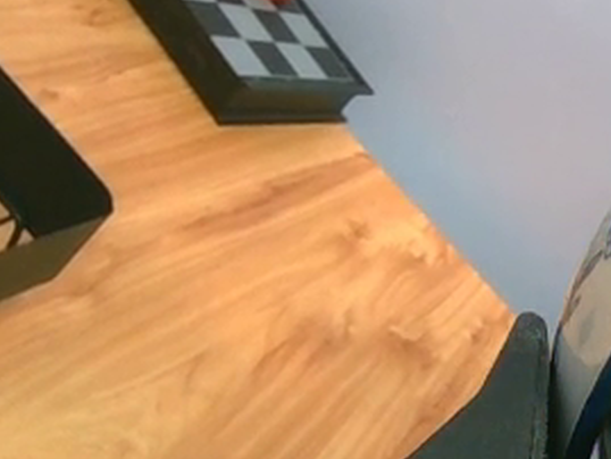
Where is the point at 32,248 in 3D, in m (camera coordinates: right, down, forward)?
(-0.110, 0.008, 0.463)

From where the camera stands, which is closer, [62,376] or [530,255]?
[62,376]

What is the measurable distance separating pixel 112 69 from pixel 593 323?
24.41 inches

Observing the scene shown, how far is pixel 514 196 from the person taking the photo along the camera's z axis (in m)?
0.839

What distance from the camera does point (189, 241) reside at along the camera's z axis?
626 millimetres

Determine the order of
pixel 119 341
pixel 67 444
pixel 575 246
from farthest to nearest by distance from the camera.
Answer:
pixel 575 246 → pixel 119 341 → pixel 67 444

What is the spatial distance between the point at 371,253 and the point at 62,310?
0.270m

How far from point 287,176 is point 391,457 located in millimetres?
234

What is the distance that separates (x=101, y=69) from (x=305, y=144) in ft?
0.550

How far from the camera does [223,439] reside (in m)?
0.534

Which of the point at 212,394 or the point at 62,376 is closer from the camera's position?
the point at 62,376

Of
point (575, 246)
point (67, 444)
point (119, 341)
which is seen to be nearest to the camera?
point (67, 444)

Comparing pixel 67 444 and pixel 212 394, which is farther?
pixel 212 394

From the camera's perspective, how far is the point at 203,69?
730 millimetres

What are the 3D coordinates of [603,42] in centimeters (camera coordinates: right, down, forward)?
(24.0, -15.4, 77.2)

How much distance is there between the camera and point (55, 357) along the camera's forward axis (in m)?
0.508

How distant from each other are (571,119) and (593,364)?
2.405 ft

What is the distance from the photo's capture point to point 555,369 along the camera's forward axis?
117mm

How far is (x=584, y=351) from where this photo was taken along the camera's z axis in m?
0.104

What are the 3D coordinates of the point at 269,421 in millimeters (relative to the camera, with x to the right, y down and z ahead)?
(-17, 104, 561)

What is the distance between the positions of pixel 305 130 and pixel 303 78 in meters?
0.049

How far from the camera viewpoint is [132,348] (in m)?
0.538

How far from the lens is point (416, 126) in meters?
0.869
